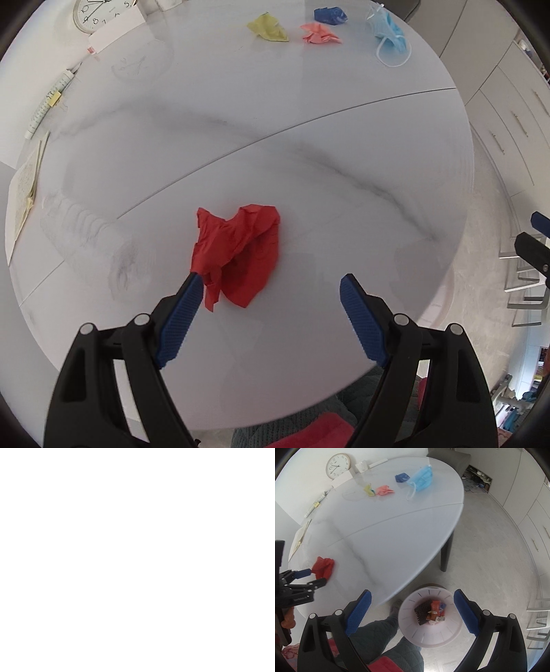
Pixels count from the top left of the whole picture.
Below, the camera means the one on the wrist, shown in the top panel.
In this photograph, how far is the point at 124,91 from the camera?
0.229 meters

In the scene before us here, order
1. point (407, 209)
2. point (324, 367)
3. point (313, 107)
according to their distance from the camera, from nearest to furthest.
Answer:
point (324, 367) → point (407, 209) → point (313, 107)

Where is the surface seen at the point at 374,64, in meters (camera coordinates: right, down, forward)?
(0.141, -0.216, 0.201)

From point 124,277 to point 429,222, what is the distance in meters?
0.297

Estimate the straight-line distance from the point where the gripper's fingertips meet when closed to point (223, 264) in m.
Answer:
0.031

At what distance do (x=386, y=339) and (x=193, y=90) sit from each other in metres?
0.287

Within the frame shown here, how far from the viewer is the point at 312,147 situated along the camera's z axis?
17.8cm

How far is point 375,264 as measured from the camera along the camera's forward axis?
154 millimetres

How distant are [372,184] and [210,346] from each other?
19.6cm

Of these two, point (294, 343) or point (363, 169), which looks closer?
point (294, 343)

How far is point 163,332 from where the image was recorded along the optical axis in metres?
0.065

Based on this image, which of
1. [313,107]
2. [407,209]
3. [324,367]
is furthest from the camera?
[313,107]

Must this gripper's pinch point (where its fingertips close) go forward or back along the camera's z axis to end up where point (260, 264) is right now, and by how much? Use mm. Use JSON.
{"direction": "forward", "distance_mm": 20}

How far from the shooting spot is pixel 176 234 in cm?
17.2

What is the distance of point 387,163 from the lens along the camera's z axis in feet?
0.561

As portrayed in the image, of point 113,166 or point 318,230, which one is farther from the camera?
point 113,166

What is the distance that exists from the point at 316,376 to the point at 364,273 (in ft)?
0.313

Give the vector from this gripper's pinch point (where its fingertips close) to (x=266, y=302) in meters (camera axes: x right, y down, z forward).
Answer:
(-0.003, 0.025, 0.025)

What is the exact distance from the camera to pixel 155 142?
0.641ft

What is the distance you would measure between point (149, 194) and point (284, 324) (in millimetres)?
172

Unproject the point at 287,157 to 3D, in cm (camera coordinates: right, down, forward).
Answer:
(1.4, -5.8, 17.8)

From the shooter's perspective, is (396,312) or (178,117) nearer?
(396,312)

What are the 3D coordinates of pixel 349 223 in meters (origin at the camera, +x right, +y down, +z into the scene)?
(0.064, -0.001, 0.163)

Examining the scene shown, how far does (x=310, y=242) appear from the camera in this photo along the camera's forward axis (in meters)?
0.162

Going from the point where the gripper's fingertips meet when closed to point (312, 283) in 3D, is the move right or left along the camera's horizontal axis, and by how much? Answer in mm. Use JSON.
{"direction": "right", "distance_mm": 32}

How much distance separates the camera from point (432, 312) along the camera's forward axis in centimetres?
14.0

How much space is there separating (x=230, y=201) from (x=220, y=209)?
0.011m
